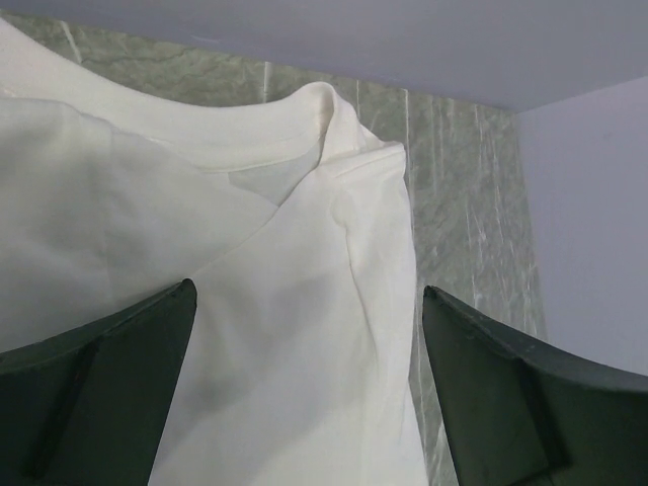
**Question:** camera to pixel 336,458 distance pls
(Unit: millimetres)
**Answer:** That's 214 millimetres.

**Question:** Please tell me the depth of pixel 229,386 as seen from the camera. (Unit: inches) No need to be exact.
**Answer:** 7 inches, roughly.

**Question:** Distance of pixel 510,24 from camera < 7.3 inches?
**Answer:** nope

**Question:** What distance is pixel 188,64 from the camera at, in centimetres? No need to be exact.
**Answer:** Depth: 17 centimetres.

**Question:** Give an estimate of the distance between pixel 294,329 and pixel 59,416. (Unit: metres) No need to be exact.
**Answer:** Straight line: 0.13 metres.

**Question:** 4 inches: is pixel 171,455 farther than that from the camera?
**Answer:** yep

